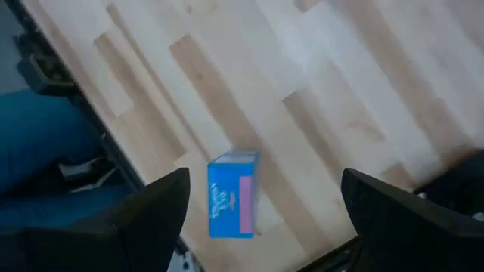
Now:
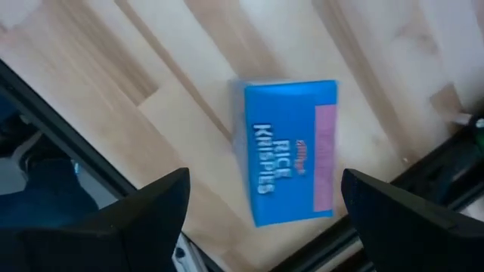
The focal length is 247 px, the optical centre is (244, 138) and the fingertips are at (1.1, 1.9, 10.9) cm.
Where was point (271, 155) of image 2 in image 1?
[217, 199]
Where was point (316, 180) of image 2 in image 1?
[241, 214]
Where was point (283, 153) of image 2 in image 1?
[222, 199]
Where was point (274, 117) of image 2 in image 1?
[220, 180]
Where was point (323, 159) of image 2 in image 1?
[243, 204]
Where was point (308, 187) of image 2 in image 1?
[236, 218]
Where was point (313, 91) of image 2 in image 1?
[238, 169]
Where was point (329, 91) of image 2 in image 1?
[247, 169]
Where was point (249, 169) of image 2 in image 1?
[208, 205]
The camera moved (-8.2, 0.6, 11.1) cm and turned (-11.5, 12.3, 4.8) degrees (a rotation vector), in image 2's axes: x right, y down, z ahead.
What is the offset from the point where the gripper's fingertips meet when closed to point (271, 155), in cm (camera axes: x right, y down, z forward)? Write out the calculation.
In image 1: (217, 199)
Lens distortion: small
Without the rotation = (217, 199) rotated by (11.5, -12.3, -4.8) degrees = (166, 154)
Shift in x = 166 - 271 = -105 px
Pixels from centre = 166 - 244 = -78 px
Depth = (focal length · move right - pixels from centre · move ahead) / shift = (247 · (-8.2) - (-78) · 11.1) / (-105) = (-2025.4 - (-865.8)) / (-105) = -1159.6 / (-105) = 11.0 cm
Right of the camera = (x - centre x) · depth / focal length = (271 - 244) · 11.0 / 247 = 1.2 cm
Down from the camera = (y - centre y) · depth / focal length = (155 - 138) · 11.0 / 247 = 0.8 cm
Offset = (right, down, depth) - fingertips = (1.2, 0.8, 11.0) - (1.1, 1.9, 10.9) = (0.1, -1.1, 0.1) cm
Would the fingertips close on that exact spot? yes
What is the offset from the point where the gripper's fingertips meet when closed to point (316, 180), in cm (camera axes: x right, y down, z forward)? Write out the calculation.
In image 1: (241, 214)
Lens distortion: small
Without the rotation = (241, 214) rotated by (11.5, -12.3, -4.8) degrees = (192, 165)
Shift in x = 192 - 316 = -124 px
Pixels from centre = 192 - 244 = -52 px
Depth = (focal length · move right - pixels from centre · move ahead) / shift = (247 · (-8.2) - (-52) · 11.1) / (-124) = (-2025.4 - (-577.2)) / (-124) = -1448.2 / (-124) = 11.7 cm
Right of the camera = (x - centre x) · depth / focal length = (316 - 244) · 11.7 / 247 = 3.4 cm
Down from the camera = (y - centre y) · depth / focal length = (180 - 138) · 11.7 / 247 = 2.0 cm
Offset = (right, down, depth) - fingertips = (3.4, 2.0, 11.7) - (1.1, 1.9, 10.9) = (2.3, 0.1, 0.8) cm
Would the fingertips close on that exact spot? maybe
